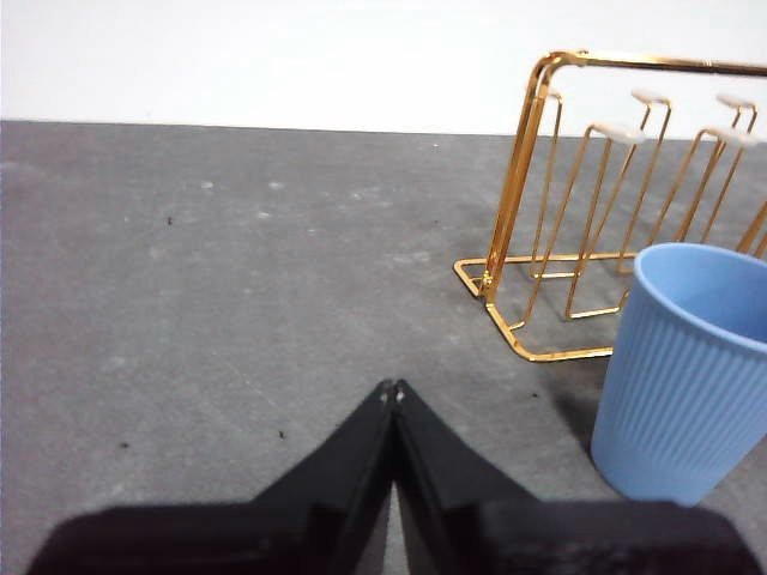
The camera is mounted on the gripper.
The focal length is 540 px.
How far left/right must the TCP travel to sit in line with the cup at pixel <683, 404>, in m? Use signs: + is right.
=> 0.119
From the tips of the fingers, how far forward along the approach axis is the cup at pixel <683, 404>, in m?
=> 0.077
you need to point at the cup at pixel <683, 404> - up or down in your camera picture?
=> down
